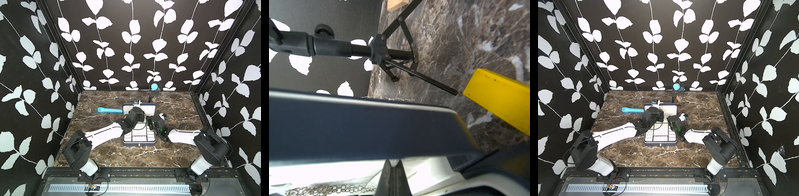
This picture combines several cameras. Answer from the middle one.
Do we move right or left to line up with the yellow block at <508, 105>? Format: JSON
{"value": "right"}
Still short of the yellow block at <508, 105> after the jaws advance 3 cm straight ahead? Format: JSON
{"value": false}
